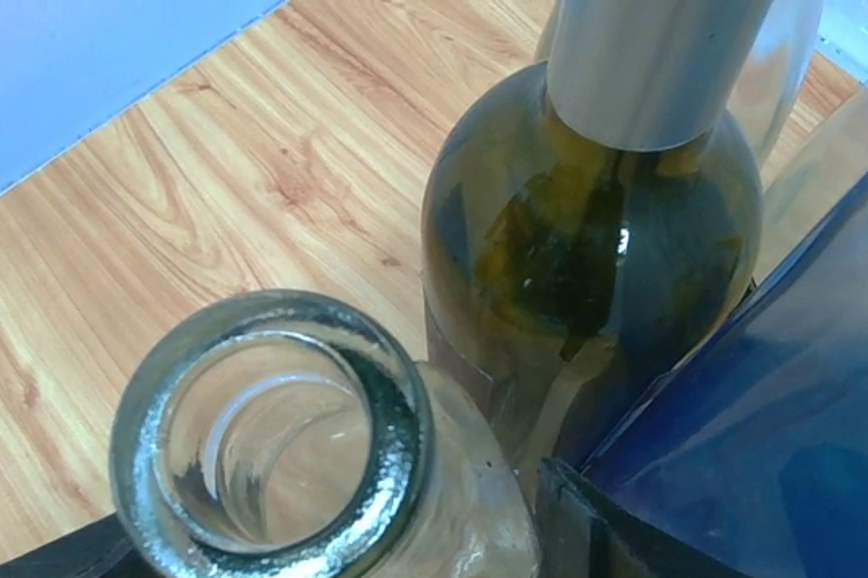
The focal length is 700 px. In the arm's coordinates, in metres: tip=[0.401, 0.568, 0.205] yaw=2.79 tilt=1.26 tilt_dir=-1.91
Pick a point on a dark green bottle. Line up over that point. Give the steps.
Dark green bottle: pixel (593, 245)
Spot straight below the gripper: (385, 475)
Error right in the picture ≈ 0.040 m
Error up in the picture ≈ 0.034 m
Picture right, in the arm's axes = (cos(yaw), sin(yaw)) = (cos(2.79), sin(2.79)) = (-0.939, 0.344)
Picture up, in the arm's axes = (-sin(yaw), cos(yaw)) = (-0.344, -0.939)
Move = error right · picture right + error up · picture up = 0.040 · (-0.939, 0.344) + 0.034 · (-0.344, -0.939) = (-0.049, -0.018) m
Target = tip + move = (0.401, 0.568) + (-0.049, -0.018) = (0.352, 0.550) m
Length of the move = √((-0.049)² + (-0.018)²) = 0.052 m
Lined up already (within 0.02 m)? 0.052 ≥ 0.02, so no
